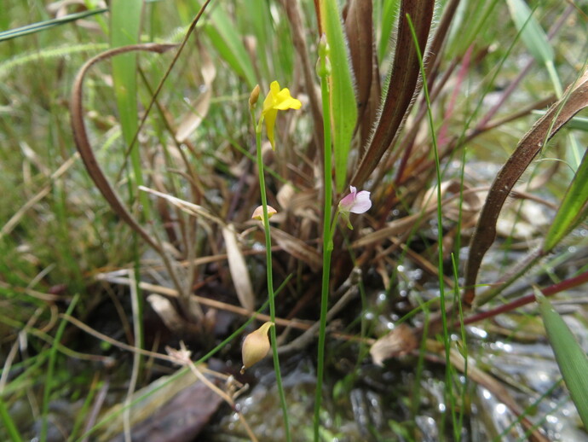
How far back from the lens is the dried brown grass blade at <87, 146> (mm)? Answer: 102
how far past the yellow flower at <275, 106> is the brown dead leaf at <239, 269>, depth-wise
[mm] Answer: 55
camera to the seed capsule at <256, 346> distance pls
[mm] Answer: 70
which one is more distant the point at <113, 325> or the purple flower at <354, 204> Answer: point at <113, 325>
What's the camera's distance to the point at <289, 284> (mm)? Answer: 133
Depth to the point at <525, 353>, please. [mm] Answer: 128
